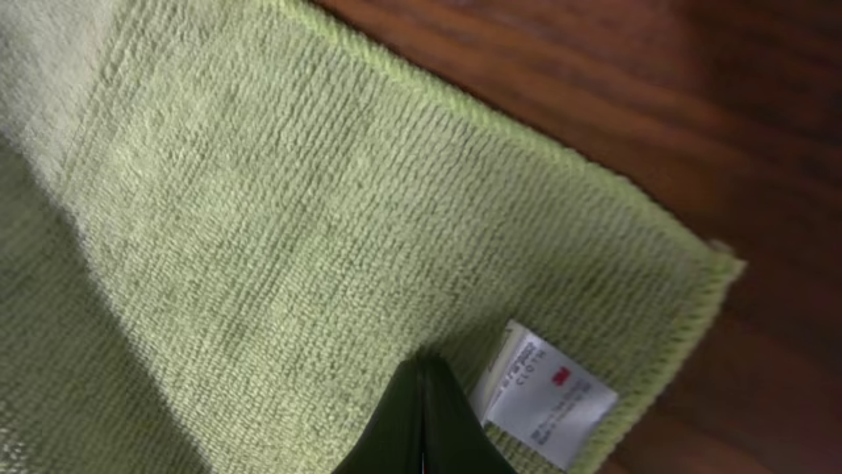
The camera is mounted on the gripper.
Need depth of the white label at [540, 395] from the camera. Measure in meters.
0.093 m, roughly.
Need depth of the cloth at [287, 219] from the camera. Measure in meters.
0.099 m, roughly.
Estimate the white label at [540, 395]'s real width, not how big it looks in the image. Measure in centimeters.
2.6 cm
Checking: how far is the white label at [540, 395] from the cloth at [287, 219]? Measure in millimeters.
Around 69 mm.
